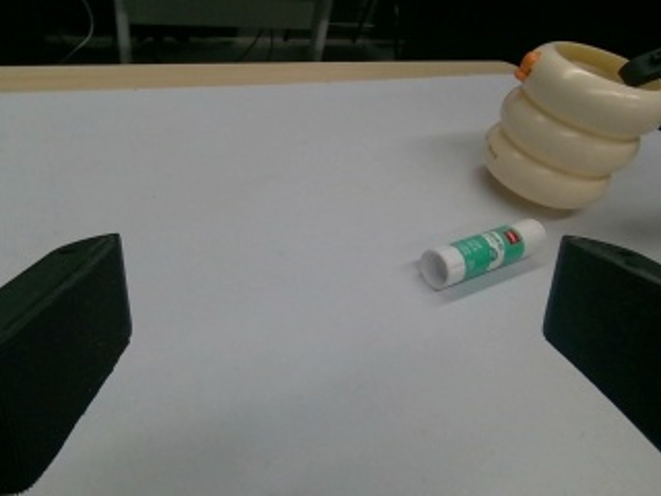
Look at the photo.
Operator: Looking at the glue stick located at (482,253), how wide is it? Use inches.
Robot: 1.0
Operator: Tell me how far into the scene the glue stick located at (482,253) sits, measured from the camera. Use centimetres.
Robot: 28.4
